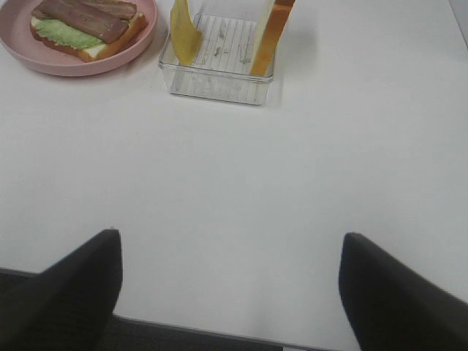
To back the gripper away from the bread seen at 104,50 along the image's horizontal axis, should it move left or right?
Right.
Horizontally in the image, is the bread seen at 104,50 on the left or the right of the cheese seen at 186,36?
Left.
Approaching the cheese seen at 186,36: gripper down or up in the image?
Up.
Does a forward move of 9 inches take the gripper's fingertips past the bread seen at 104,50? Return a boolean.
False
